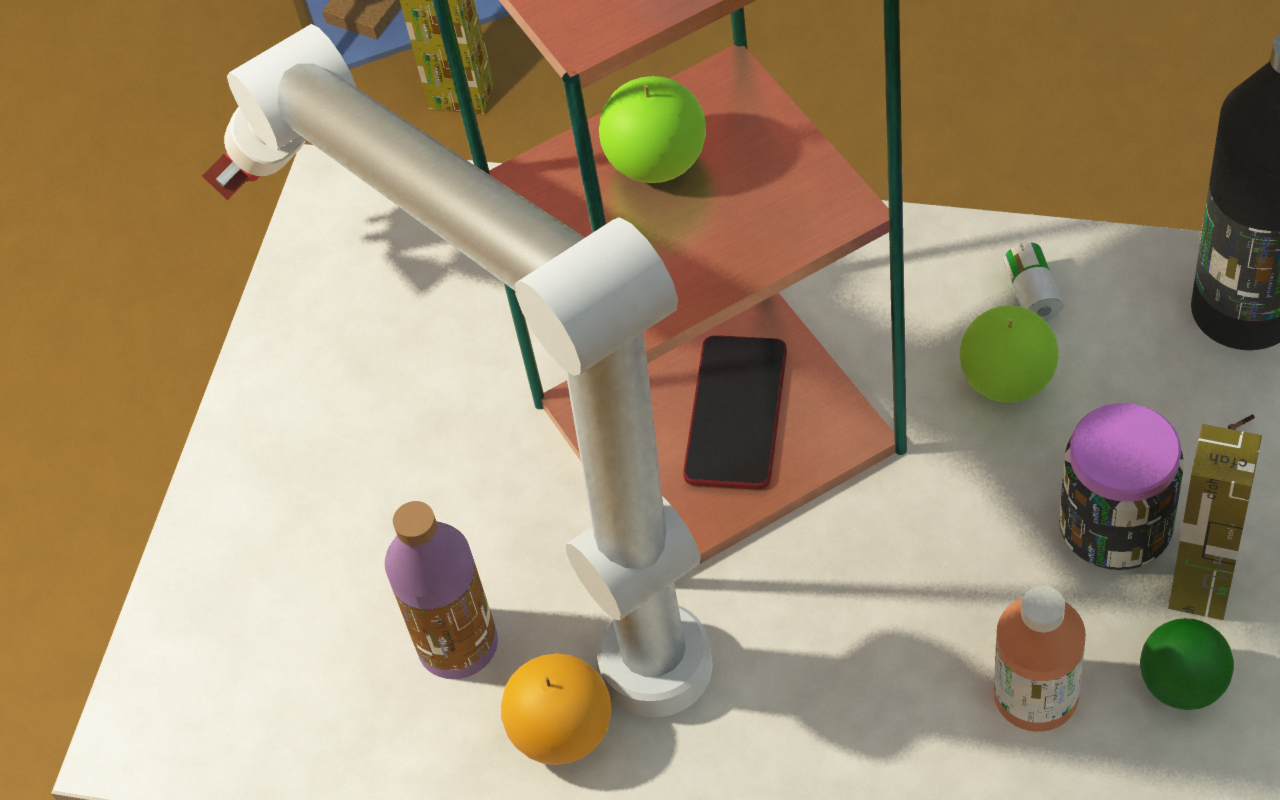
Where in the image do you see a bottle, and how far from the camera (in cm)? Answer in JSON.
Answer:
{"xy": [1038, 660], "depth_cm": 160.4}

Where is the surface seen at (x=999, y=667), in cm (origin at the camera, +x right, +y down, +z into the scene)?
(26.0, 19.3, 164.5)

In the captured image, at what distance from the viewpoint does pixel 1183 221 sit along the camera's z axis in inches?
108.86

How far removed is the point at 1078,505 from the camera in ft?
5.59

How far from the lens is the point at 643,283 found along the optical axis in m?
1.31

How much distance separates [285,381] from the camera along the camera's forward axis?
194.1 cm

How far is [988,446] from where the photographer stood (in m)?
1.83

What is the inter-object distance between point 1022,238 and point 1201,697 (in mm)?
472

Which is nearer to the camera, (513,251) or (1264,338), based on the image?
(513,251)

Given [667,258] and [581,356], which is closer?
[581,356]

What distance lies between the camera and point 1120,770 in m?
1.66

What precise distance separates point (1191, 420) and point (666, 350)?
50.0cm

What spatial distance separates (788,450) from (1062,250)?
0.31 meters

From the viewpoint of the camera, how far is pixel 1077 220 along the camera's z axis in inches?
76.76

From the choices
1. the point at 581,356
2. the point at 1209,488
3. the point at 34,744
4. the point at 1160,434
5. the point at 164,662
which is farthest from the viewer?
the point at 34,744

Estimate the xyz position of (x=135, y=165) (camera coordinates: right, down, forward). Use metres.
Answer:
(-0.664, -0.309, 2.999)

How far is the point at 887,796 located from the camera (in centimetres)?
166.7

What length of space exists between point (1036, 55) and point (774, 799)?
152.4 cm
